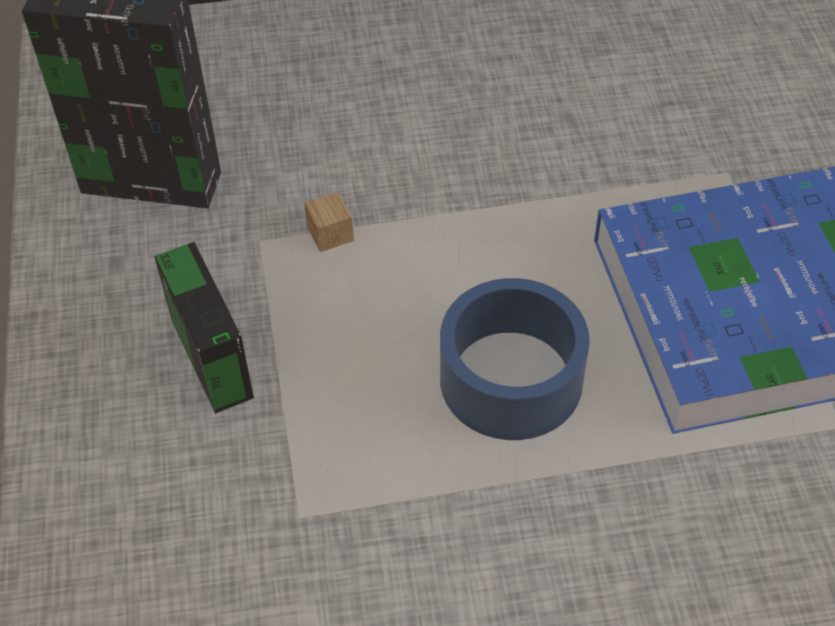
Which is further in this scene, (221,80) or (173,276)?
(221,80)

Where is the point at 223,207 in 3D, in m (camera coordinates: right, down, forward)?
(-0.141, -0.077, 0.951)

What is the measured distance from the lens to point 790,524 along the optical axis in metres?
0.790

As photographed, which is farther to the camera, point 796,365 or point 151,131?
point 151,131

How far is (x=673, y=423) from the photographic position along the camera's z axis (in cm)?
82.9

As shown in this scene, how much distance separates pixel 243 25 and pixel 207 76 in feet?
0.215

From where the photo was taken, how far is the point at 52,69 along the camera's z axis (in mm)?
861

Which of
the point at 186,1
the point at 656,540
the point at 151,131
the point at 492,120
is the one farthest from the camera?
the point at 492,120

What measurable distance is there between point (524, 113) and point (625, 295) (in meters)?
0.198

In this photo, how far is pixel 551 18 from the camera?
1.071m

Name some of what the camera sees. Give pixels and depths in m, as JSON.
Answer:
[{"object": "box", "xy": [128, 96], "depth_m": 0.870}]

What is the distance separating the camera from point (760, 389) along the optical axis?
2.667ft

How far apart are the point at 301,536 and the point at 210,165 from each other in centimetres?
29.5

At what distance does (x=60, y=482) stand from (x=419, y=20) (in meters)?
0.488

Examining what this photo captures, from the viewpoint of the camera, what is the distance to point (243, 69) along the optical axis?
40.91 inches

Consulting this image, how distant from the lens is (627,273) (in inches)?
34.03

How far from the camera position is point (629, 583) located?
76.8cm

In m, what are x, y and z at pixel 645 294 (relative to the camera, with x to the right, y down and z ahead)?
(0.150, -0.012, 0.854)
